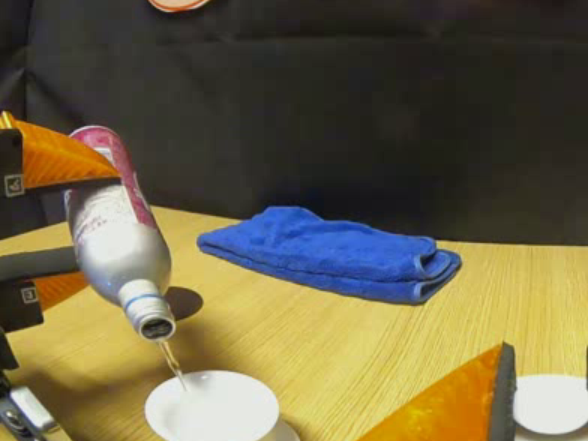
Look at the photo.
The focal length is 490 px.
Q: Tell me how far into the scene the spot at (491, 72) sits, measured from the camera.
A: 52.6 centimetres.
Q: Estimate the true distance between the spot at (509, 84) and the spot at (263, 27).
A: 38.6 centimetres.
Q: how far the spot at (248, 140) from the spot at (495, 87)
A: 41.4 centimetres.
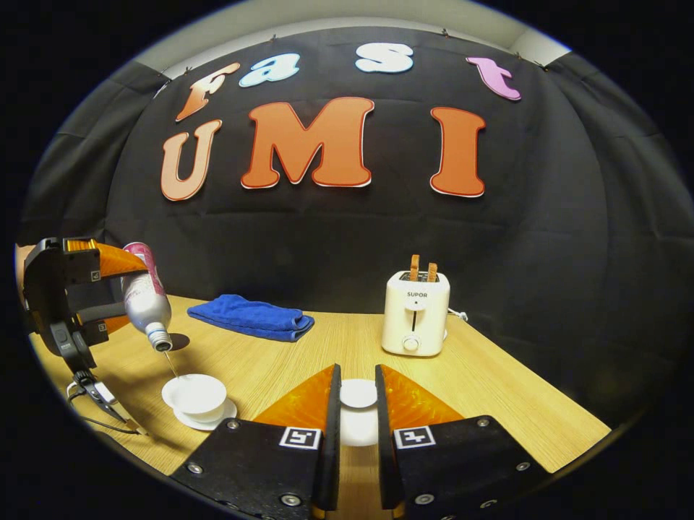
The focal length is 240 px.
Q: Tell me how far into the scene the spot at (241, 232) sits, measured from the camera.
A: 63.3 centimetres.
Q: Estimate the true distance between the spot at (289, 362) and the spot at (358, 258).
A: 34.9 centimetres.
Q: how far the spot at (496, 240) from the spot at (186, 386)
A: 72.2 centimetres.
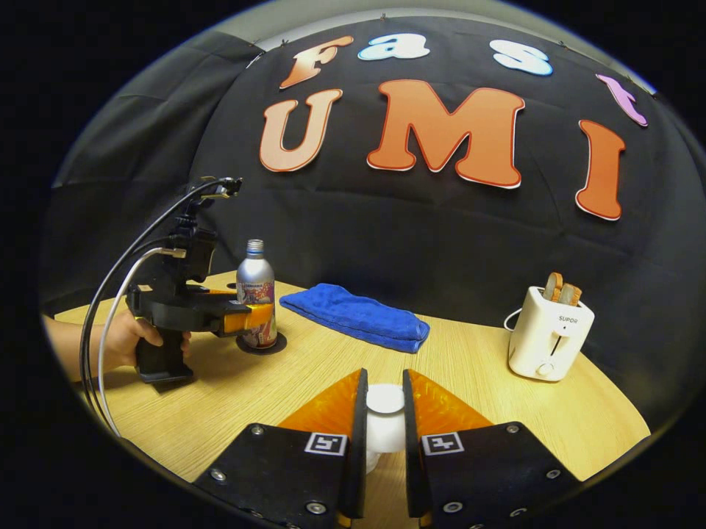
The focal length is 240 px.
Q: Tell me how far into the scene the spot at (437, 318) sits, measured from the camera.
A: 59.3 centimetres.
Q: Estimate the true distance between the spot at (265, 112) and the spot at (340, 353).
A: 87.6 centimetres.
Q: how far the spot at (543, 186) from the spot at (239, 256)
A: 99.1 centimetres.
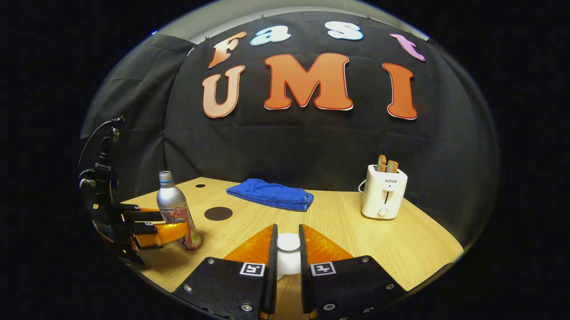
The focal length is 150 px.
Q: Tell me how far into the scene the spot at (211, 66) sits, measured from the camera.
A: 57.2 centimetres.
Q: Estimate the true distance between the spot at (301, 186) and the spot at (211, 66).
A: 93.9 centimetres.
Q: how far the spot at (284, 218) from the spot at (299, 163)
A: 29.2 centimetres.
